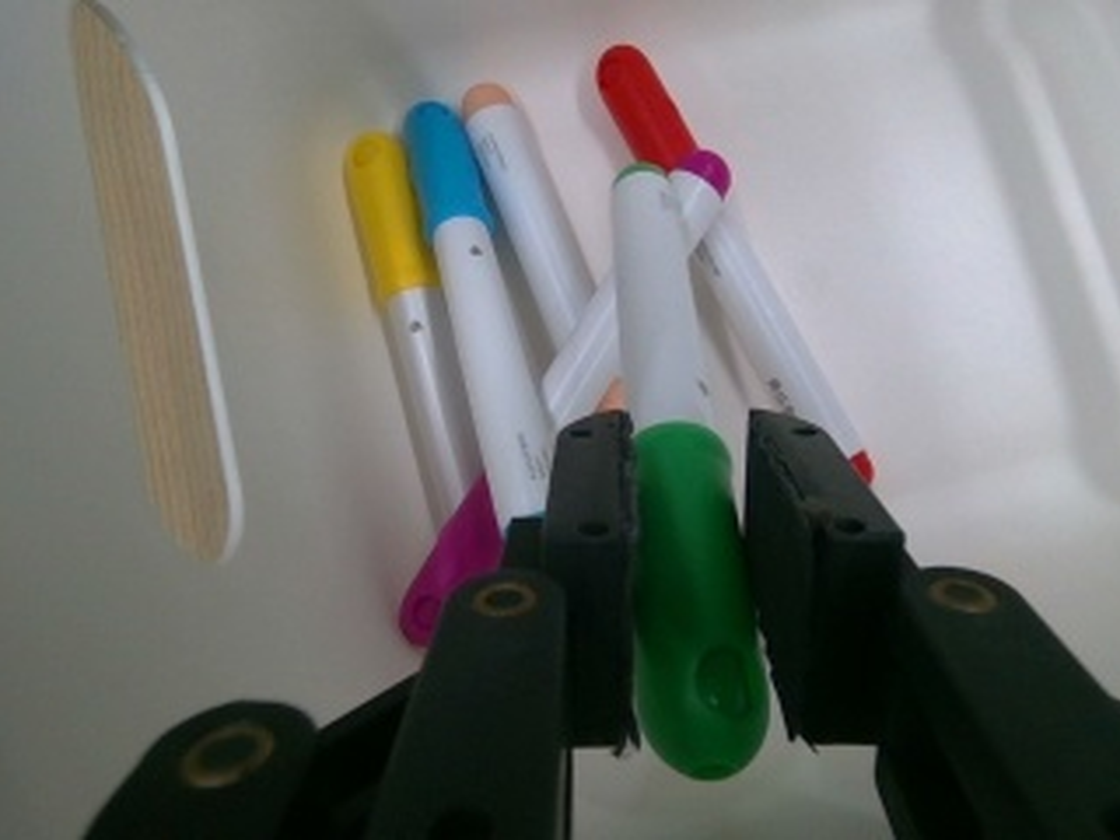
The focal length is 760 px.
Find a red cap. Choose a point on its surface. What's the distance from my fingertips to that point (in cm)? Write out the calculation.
Where the fingertips would meet: pixel (681, 464), depth ~ 11.2 cm
Red cap: pixel (642, 106), depth ~ 20.5 cm
Ahead = object depth - fingertip depth = 20.5 - 11.2 = 9.3 cm
Right of the fingertips ~ -0.3 cm
Down from the fingertips ~ -9.1 cm
Total distance = sqrt(ahead**2 + right**2 + down**2) = sqrt(9.3**2 + (-0.3)**2 + (-9.1)**2) = 13.0 cm
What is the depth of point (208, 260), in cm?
20.1
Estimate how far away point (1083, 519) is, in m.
0.212
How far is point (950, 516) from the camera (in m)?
0.210
